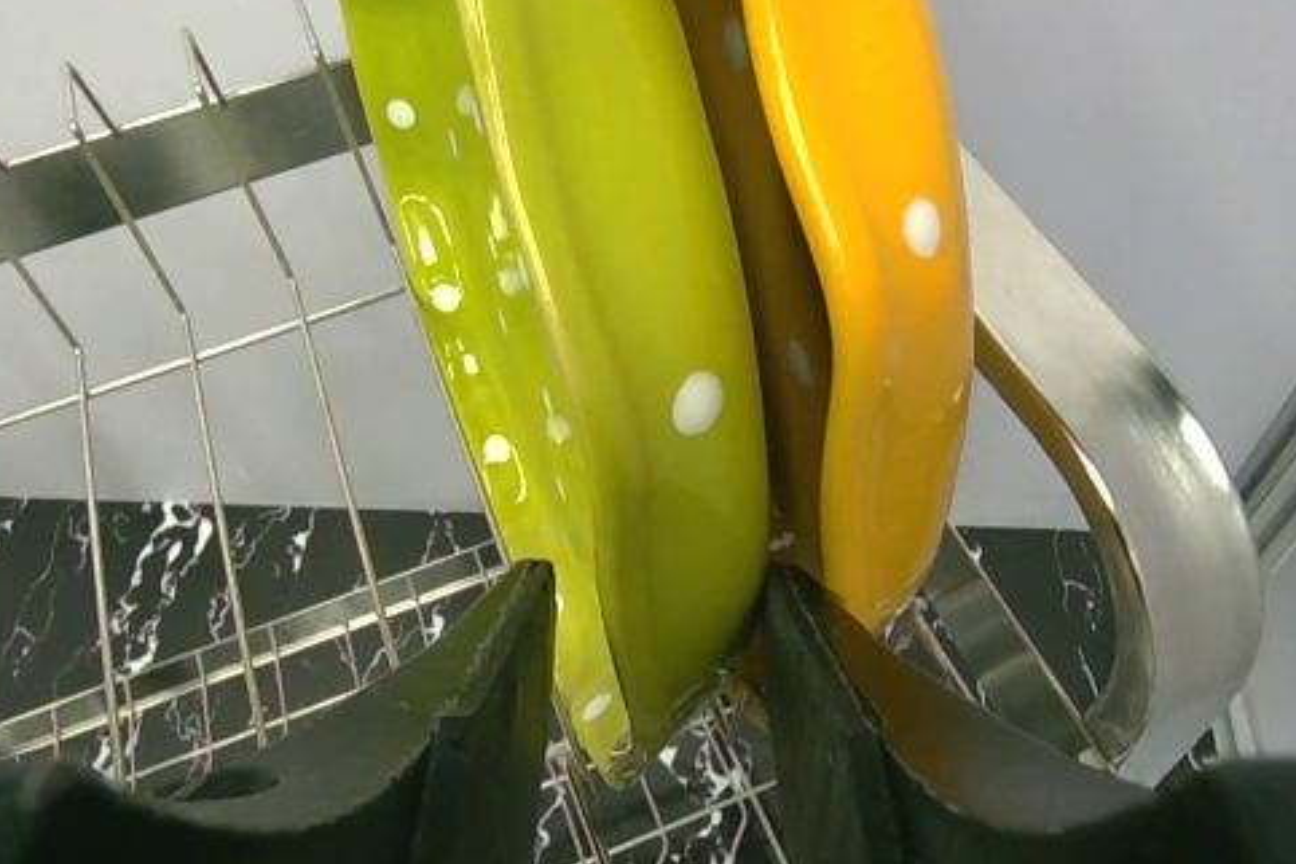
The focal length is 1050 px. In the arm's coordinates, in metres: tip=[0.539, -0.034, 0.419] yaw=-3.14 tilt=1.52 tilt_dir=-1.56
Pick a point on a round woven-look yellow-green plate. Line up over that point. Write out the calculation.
Round woven-look yellow-green plate: pixel (516, 44)
Where the gripper would land: (655, 588)
Offset right in the picture ~ -0.007 m
Offset up in the picture ~ 0.009 m
Picture right, in the arm's axes = (cos(yaw), sin(yaw)) = (cos(-3.14), sin(-3.14)) = (-1.000, -0.002)
Picture up, in the arm's axes = (-sin(yaw), cos(yaw)) = (0.002, -1.000)
Move = offset right * picture right + offset up * picture up = -0.007 * (-1.000, -0.002) + 0.009 * (0.002, -1.000) = (0.007, -0.009) m
Goal = tip + move = (0.539, -0.034) + (0.007, -0.009) = (0.546, -0.043) m
Length of the move = sqrt(0.007**2 + (-0.009)**2) = 0.011 m
Lined up before the move (within 0.02 m)? 0.011 < 0.02, so yes
